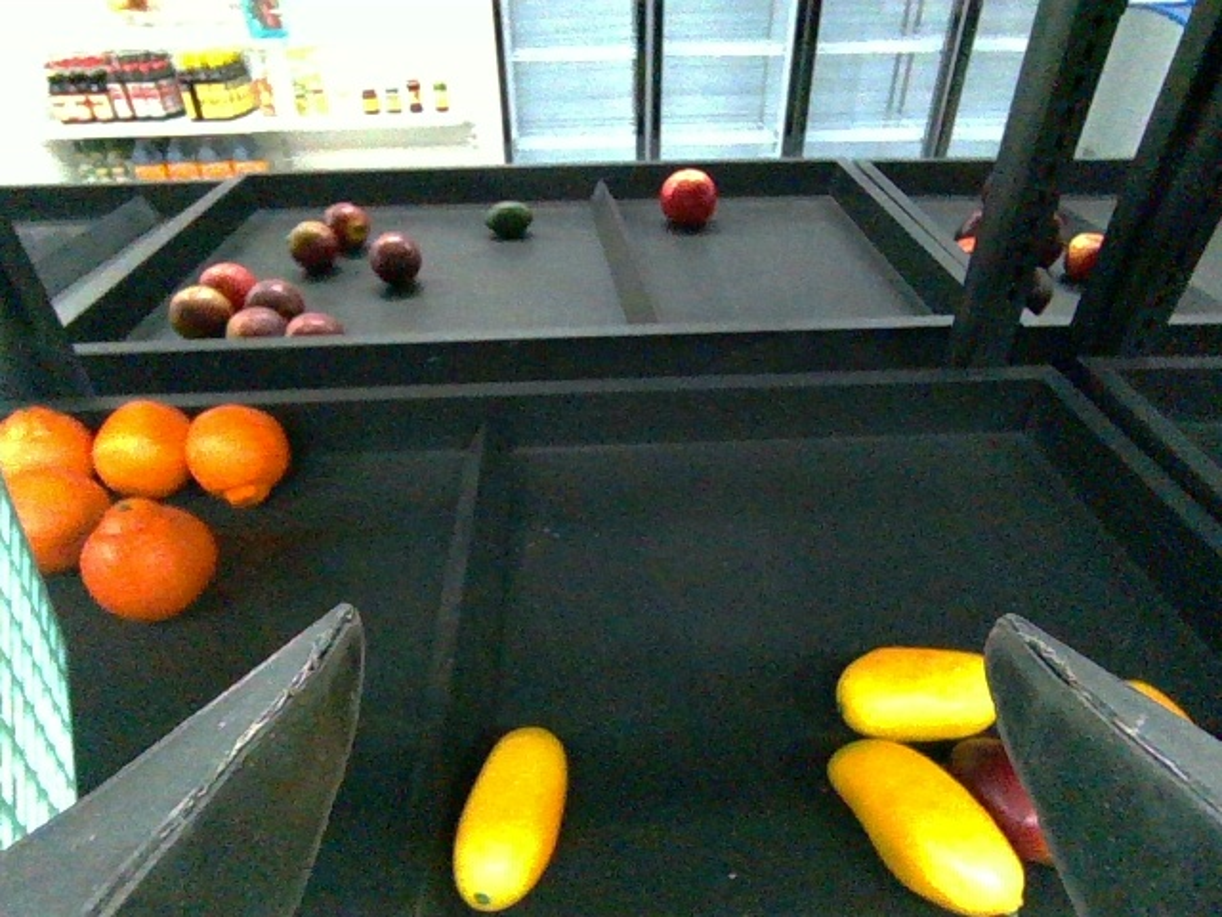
the red apple near (688, 195) measured width - 0.10 metres
lens-to-small dark green avocado near (510, 220) distance - 1.34 metres
measured depth of the red apple near (688, 195) - 1.35 metres
